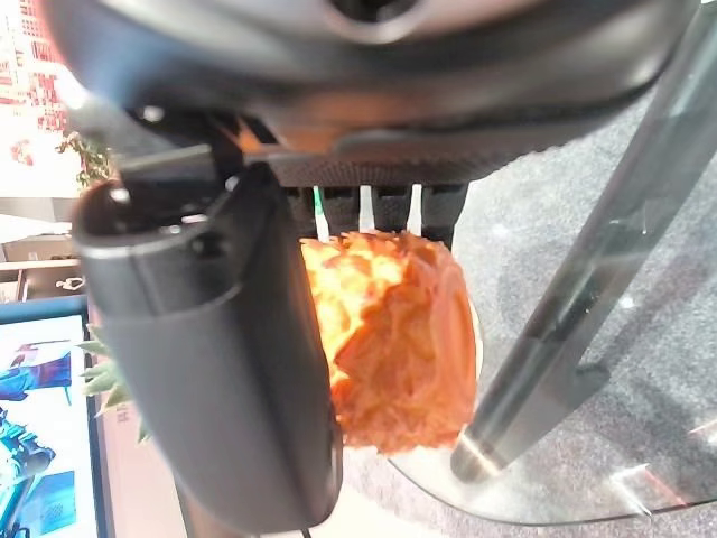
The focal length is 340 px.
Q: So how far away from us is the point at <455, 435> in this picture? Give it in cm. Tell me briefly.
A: The point at <455, 435> sits 10.0 centimetres from the camera.
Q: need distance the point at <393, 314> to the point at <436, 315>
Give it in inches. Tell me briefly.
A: Taking depth into account, the point at <393, 314> and the point at <436, 315> are 0.5 inches apart.
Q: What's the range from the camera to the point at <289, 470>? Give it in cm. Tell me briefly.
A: The point at <289, 470> lies at roughly 6.6 centimetres from the camera.
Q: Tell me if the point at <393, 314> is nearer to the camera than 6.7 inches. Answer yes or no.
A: yes
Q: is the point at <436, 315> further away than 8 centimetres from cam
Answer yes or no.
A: yes
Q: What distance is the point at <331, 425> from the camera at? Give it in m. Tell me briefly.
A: Measured from the camera, the point at <331, 425> is 0.079 metres away.
